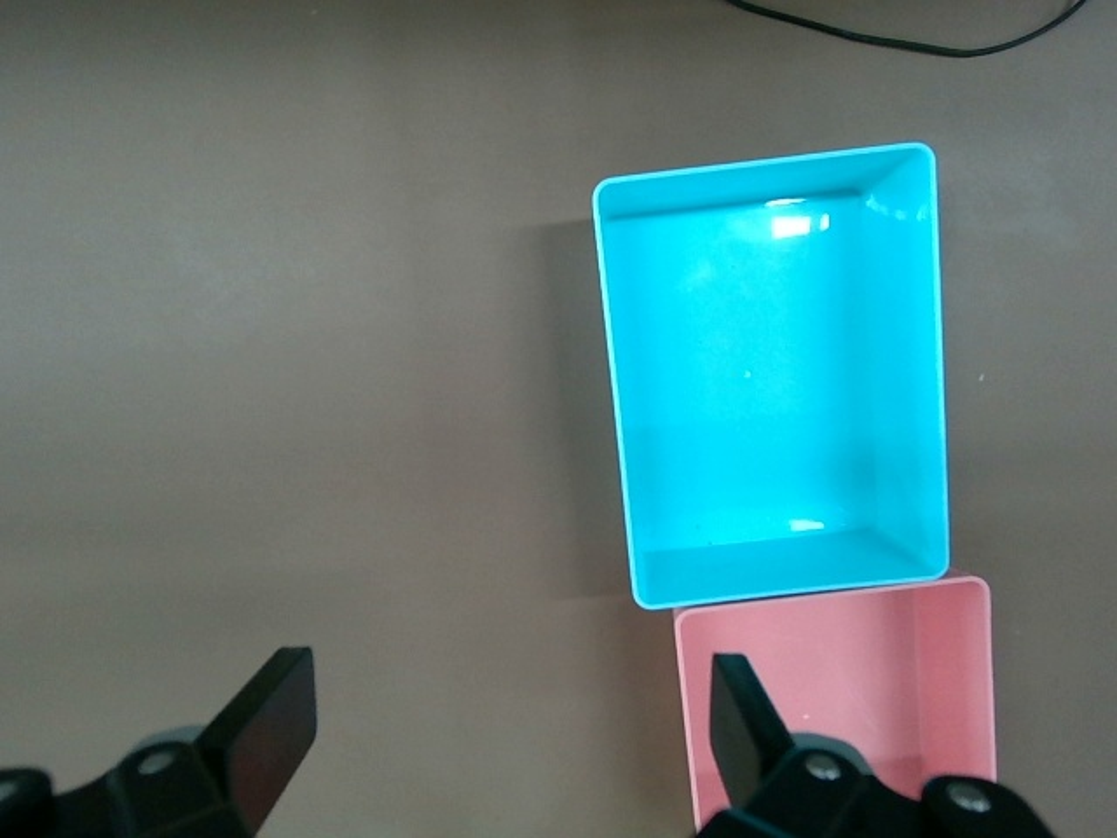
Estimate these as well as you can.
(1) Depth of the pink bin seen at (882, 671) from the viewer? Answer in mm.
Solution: ~623 millimetres
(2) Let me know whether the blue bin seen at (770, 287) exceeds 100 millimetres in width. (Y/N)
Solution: Y
